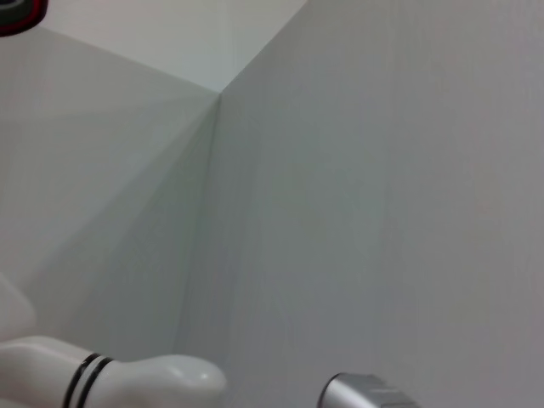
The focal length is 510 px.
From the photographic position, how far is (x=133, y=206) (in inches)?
68.79

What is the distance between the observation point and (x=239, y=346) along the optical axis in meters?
1.350

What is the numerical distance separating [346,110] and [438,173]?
0.358m

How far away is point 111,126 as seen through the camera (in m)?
1.729

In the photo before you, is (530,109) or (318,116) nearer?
(530,109)

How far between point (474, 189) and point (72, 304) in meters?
1.301

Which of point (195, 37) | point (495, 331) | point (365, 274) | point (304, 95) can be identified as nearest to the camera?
point (495, 331)

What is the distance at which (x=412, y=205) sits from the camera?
0.891m

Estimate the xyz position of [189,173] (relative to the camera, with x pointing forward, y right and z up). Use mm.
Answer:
(1859, -317, 114)

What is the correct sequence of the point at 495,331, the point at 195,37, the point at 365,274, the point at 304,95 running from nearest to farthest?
the point at 495,331 < the point at 365,274 < the point at 304,95 < the point at 195,37

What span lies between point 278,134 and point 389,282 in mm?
664

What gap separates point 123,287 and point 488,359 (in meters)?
1.281

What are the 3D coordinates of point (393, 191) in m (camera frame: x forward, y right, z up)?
(0.944, 0.213, 0.025)

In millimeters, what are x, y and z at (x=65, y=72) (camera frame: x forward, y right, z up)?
(1671, -681, 426)

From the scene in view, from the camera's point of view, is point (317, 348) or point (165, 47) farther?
point (165, 47)

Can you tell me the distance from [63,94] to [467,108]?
1.306 m

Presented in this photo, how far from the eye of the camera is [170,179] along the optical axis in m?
1.820

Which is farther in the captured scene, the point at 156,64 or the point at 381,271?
the point at 156,64

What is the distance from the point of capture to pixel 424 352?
79.5 centimetres

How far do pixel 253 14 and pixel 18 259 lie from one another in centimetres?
123.1

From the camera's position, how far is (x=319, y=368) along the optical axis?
40.28 inches

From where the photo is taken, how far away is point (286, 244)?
1.257 meters

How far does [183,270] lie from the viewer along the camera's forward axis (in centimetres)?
181.4
